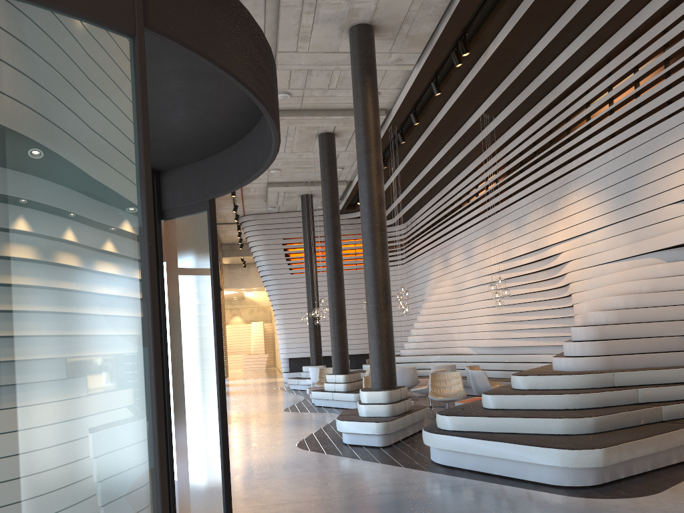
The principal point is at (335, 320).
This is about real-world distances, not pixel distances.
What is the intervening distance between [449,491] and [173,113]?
3.99 metres

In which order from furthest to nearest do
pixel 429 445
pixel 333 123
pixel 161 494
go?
pixel 333 123 → pixel 429 445 → pixel 161 494

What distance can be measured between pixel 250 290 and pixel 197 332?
31599 millimetres

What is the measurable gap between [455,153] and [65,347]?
13153 millimetres

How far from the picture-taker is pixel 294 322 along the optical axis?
21.4 meters

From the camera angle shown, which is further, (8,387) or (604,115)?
(604,115)

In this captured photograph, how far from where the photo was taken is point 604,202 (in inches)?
340

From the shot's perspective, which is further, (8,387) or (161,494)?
(161,494)

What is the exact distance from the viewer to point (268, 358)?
3979 centimetres

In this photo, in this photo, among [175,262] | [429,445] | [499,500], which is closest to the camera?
[175,262]

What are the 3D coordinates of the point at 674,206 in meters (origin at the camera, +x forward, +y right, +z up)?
(7.24, 4.17, 1.40)

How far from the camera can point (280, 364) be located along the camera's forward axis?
29757mm

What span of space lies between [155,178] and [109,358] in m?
2.83

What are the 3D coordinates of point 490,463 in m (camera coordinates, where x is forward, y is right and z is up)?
(5.95, 1.57, -1.44)

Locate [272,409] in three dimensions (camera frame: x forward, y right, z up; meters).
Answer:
(13.04, -1.38, -1.98)

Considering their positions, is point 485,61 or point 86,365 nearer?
point 86,365

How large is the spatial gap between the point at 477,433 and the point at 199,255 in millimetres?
3670

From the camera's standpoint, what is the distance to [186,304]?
413 centimetres

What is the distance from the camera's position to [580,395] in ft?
20.6

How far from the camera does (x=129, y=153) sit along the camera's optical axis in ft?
5.61

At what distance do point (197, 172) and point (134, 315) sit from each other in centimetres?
254

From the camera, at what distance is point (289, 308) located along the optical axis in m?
21.4

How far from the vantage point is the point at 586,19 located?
315 inches
